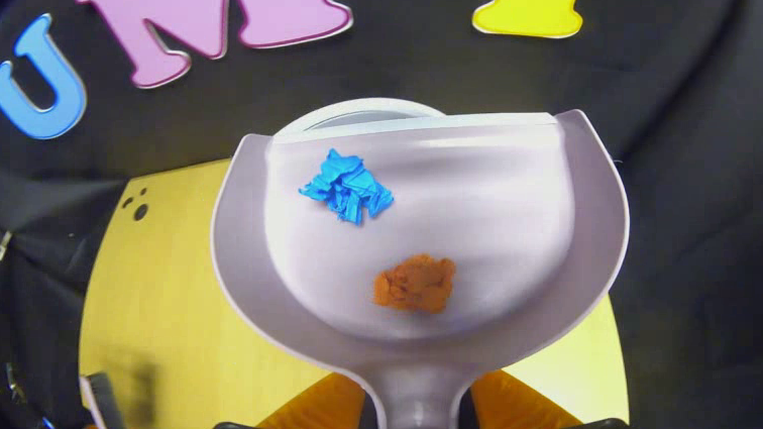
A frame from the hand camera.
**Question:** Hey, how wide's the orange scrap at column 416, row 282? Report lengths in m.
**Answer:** 0.036

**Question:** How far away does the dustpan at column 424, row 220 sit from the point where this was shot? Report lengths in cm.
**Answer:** 16.3

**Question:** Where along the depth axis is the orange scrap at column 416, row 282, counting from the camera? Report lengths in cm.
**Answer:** 15.0

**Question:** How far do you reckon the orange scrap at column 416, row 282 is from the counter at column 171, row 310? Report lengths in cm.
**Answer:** 55.8

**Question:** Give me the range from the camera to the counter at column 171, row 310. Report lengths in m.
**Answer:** 0.444

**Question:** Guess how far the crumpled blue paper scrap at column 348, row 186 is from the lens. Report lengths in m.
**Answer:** 0.165

